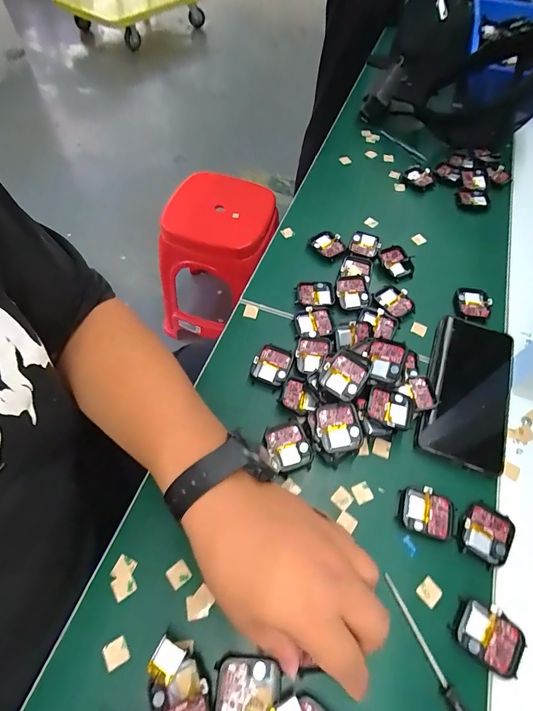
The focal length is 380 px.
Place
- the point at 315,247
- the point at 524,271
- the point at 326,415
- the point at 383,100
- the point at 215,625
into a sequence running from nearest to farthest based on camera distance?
the point at 215,625 → the point at 326,415 → the point at 315,247 → the point at 383,100 → the point at 524,271

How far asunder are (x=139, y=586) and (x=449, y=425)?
414mm

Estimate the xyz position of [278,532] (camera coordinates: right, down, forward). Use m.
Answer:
(0.007, 0.110, 0.233)

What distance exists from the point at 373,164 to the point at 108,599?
26.19 inches

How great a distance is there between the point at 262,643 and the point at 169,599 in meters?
0.087

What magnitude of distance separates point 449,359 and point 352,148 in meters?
0.425

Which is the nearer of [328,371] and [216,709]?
[216,709]

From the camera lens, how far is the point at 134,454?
30.8cm

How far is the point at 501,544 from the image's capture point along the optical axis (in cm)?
30.7

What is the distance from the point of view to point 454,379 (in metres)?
0.491

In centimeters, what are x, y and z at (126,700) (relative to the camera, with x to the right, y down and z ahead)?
(-9.6, 23.7, 25.9)

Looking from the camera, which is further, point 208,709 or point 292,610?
point 208,709

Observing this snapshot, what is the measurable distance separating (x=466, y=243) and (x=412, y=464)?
15.95 inches

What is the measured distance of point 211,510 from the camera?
9.16 inches

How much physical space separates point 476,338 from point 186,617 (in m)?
0.397

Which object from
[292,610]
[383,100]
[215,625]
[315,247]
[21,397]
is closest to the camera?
[292,610]

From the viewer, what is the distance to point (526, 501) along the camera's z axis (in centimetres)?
33.5

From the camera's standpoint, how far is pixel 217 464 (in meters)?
0.243

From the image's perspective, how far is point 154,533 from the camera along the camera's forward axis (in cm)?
30.9

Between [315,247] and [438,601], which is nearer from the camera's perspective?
[438,601]

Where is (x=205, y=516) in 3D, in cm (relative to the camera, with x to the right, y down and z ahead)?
(-3.8, 9.9, 23.3)

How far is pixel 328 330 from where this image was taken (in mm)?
410

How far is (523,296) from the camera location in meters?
1.036
